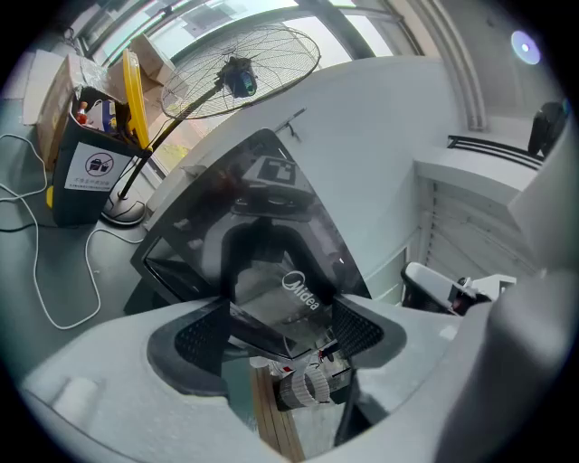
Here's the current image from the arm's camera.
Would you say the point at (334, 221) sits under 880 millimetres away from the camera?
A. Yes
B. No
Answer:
B
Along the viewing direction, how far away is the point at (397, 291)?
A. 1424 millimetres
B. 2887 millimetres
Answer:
B
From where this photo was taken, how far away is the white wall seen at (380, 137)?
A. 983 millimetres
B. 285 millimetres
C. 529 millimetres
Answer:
A
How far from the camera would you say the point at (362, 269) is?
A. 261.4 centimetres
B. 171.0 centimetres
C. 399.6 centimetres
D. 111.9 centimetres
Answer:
B
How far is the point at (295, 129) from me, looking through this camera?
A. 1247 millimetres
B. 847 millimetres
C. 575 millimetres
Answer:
B
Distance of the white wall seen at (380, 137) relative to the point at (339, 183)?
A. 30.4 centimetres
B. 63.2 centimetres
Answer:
B
